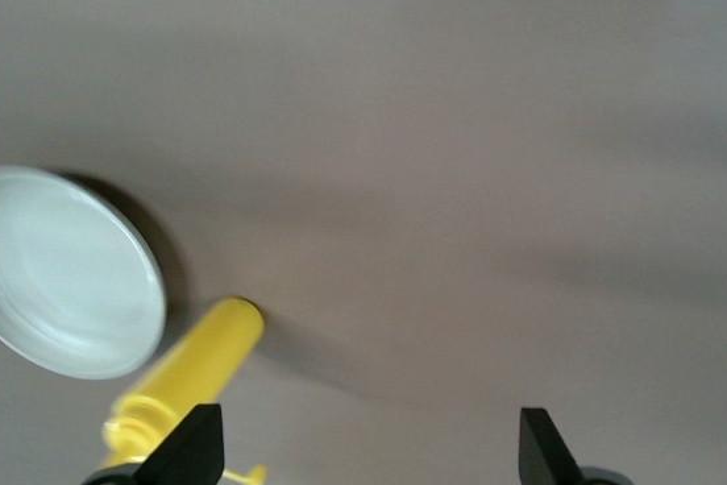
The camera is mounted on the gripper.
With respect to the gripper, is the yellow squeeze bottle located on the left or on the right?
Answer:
left
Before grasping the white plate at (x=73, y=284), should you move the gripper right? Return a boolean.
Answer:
false
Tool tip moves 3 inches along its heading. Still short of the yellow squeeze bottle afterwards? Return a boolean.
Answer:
true
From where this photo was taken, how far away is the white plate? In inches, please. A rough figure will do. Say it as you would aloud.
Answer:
eighteen inches
